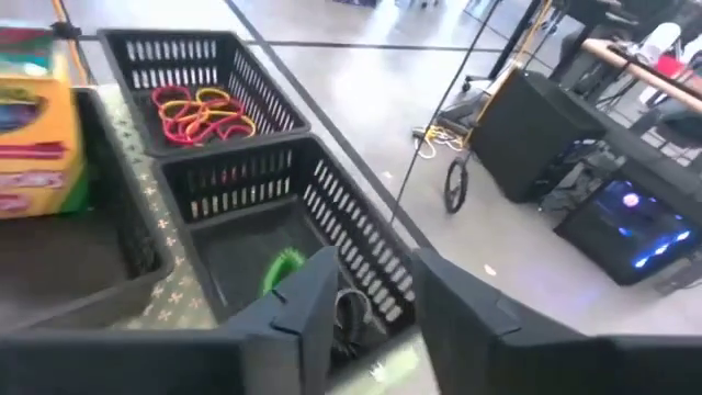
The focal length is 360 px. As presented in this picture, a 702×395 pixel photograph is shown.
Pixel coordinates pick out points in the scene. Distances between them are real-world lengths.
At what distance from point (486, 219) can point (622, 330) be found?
802 mm

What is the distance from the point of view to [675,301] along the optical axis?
1944 millimetres

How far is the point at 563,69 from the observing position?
235.0cm

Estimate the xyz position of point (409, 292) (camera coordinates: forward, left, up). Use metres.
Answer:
(0.211, -0.037, -0.055)

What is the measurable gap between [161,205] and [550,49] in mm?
3862

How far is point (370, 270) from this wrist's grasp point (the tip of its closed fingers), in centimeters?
12.5

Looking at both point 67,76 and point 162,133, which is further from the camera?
point 162,133

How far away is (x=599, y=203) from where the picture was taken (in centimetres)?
189.2

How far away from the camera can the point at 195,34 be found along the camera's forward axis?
0.317 meters

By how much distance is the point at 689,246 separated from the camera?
5.582 feet

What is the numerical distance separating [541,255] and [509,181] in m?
0.458

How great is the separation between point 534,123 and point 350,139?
1.015 metres

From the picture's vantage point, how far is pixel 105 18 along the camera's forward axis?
2.232 m

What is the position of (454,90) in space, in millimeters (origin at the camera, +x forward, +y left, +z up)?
(3008, -908, 924)

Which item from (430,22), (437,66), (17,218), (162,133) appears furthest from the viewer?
(430,22)

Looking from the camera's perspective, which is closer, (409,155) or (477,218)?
(477,218)

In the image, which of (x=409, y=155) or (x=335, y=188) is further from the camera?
(x=409, y=155)

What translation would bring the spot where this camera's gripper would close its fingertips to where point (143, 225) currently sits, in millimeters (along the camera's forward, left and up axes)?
(67, 113, 6)

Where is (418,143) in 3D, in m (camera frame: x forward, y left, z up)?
(2.292, -0.456, 0.363)

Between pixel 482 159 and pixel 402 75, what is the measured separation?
1.120 meters

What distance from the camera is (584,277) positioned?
1.869 m

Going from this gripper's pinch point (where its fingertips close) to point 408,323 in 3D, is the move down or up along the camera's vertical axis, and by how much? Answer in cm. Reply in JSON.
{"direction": "down", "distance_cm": 5.3}

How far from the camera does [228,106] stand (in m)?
0.332

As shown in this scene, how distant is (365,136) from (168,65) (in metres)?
1.894

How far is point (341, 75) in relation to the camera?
264.5 cm

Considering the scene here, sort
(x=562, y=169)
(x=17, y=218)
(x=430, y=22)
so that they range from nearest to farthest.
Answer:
(x=17, y=218)
(x=562, y=169)
(x=430, y=22)

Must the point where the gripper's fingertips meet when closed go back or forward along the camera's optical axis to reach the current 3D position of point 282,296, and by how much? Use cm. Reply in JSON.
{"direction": "back", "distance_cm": 3.8}
